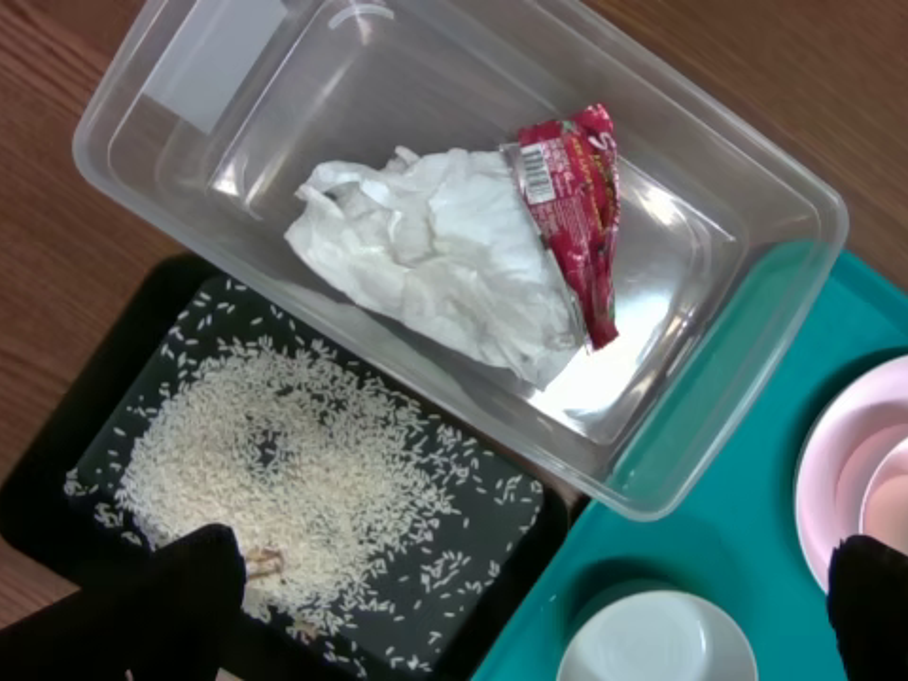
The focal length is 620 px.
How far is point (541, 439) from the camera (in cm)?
37.7
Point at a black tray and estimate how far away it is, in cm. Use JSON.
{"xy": [52, 530], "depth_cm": 35.6}
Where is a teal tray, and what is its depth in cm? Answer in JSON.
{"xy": [719, 547], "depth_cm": 40.2}
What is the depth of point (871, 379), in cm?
38.9
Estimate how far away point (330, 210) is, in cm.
32.7
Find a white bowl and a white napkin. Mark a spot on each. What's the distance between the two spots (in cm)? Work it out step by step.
White bowl: at (661, 636), depth ≈ 39.6 cm
White napkin: at (413, 233), depth ≈ 33.9 cm
Offset across the image ≈ 29.1 cm
Depth offset = 39.6 - 33.9 = 5.7 cm
Total distance = √(offset across the image² + depth offset²) = √(29.1² + 5.7²) = 29.7 cm
